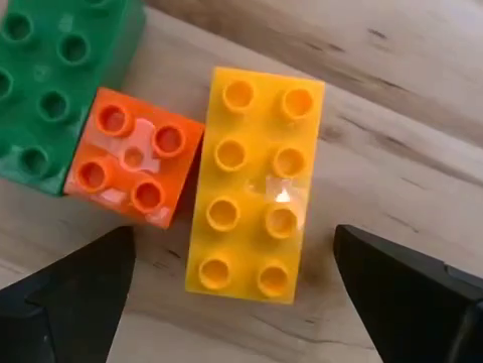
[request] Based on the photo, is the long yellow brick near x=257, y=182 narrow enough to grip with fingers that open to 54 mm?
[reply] yes
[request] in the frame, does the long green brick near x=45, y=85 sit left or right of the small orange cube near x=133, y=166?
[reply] left
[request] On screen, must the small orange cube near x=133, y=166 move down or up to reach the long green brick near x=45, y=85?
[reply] up
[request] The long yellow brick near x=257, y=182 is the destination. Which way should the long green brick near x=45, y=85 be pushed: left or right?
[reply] right
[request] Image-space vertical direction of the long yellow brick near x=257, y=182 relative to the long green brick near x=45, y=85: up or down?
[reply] down
